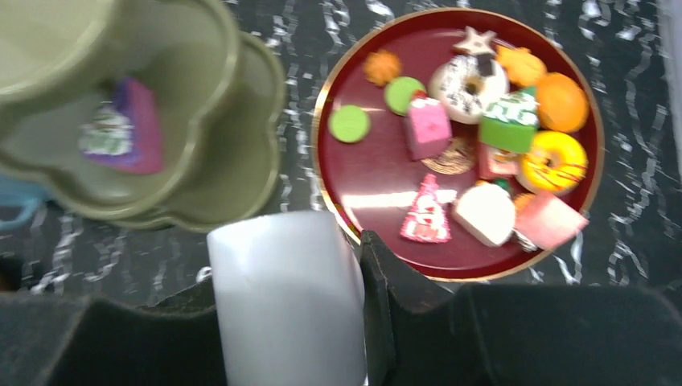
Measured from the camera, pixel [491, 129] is 328 millimetres away.
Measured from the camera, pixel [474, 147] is 391 millimetres away.
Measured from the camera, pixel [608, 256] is 367 millimetres away.
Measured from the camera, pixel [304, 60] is 429 millimetres away.
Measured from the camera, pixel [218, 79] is 288 millimetres away.
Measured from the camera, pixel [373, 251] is 114 millimetres away.
